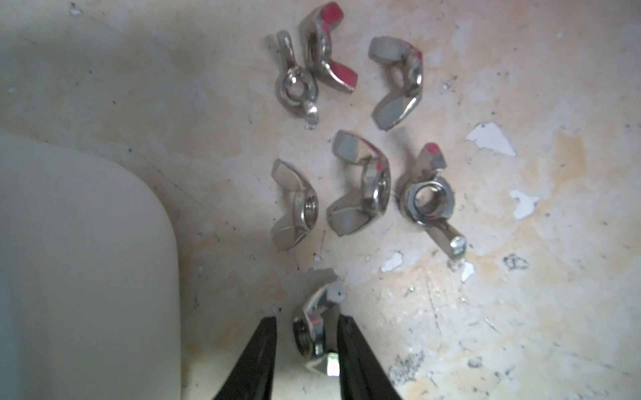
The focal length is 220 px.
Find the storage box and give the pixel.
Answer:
(87,259)

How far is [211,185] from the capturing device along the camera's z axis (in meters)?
0.099

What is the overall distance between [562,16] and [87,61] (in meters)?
0.201

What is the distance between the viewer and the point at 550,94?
0.296ft

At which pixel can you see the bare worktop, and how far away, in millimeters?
(520, 312), 95 millimeters

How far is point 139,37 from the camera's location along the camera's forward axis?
9.9 centimetres

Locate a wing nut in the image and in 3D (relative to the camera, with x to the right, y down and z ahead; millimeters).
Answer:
(317, 332), at (2, 48, 86)

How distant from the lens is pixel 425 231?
0.313 ft

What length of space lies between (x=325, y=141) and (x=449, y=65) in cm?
5.8

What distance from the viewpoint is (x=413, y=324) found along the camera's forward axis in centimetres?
9.7

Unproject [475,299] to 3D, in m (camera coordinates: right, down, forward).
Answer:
(0.070, 0.040, 0.095)

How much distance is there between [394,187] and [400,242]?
22mm

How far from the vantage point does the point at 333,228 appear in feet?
0.320

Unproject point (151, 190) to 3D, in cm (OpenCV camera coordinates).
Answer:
(-7.2, -0.4, 10.0)

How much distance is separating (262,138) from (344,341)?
0.082 meters

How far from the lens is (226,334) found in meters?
0.101

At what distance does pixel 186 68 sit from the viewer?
0.321 feet
